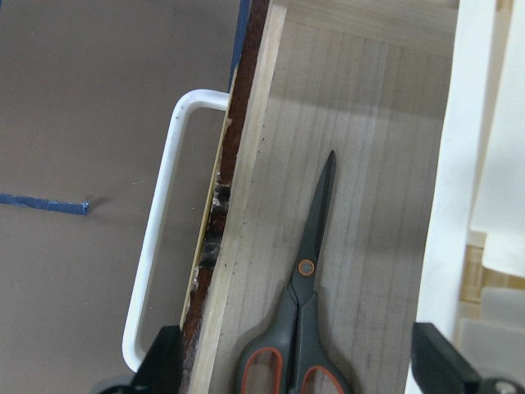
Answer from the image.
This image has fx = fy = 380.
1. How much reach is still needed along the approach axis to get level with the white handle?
87 mm
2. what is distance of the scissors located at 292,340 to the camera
255 mm
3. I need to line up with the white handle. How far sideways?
left by 52 mm
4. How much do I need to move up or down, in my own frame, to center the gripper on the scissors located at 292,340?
down by 48 mm
